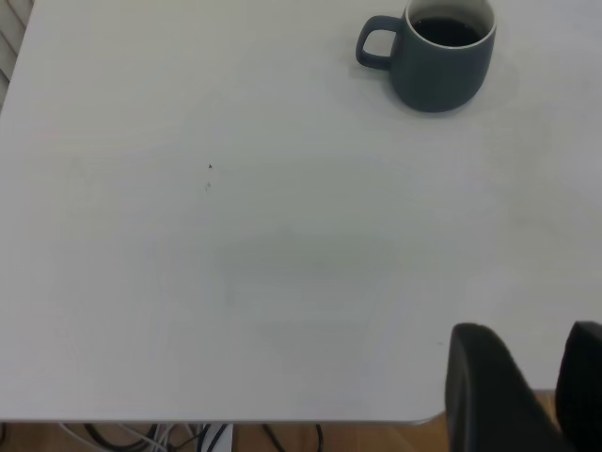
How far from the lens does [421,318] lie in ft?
1.586

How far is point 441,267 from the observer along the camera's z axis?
504 millimetres

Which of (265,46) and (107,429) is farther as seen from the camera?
(107,429)

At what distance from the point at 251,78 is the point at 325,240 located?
0.202 metres

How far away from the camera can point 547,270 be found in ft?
1.643

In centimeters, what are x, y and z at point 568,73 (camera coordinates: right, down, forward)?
(26.7, -16.3, 59.6)

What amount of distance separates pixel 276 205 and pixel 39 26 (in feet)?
1.153

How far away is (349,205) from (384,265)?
0.067 m

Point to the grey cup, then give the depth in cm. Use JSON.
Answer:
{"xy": [441, 57], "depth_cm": 52.5}

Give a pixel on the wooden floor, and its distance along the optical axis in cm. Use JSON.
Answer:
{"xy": [362, 437], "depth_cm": 120.6}

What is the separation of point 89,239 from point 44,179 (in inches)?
3.29

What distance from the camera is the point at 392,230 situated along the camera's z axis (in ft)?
1.710

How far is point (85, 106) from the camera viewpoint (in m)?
0.591

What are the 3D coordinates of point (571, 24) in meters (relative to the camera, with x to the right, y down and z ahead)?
(0.284, -0.224, 0.625)

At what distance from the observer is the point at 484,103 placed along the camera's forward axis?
582 millimetres

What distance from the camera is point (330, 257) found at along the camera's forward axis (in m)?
0.511

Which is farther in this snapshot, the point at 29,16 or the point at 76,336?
the point at 29,16

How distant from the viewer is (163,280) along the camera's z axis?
0.505m

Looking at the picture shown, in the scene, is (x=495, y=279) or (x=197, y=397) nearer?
(x=197, y=397)
